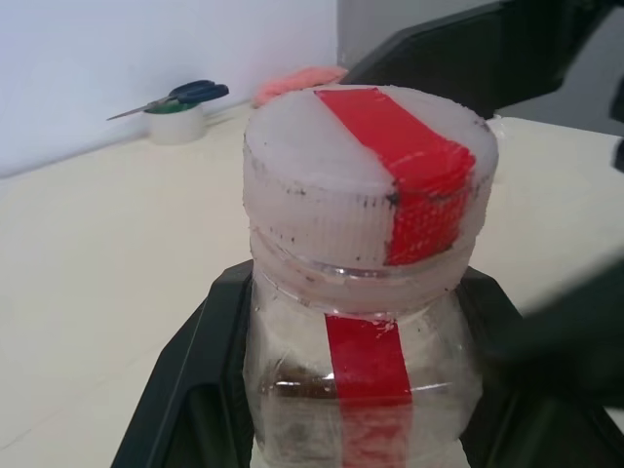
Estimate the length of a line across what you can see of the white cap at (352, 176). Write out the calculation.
Actual span ≈ 3.8 cm
Endpoints: (243, 173), (490, 181)
Apparent span = √((490 - 243)² + (181 - 173)²) = 247 px
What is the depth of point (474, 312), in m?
0.067
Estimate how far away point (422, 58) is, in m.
0.087
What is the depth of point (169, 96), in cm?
56.1
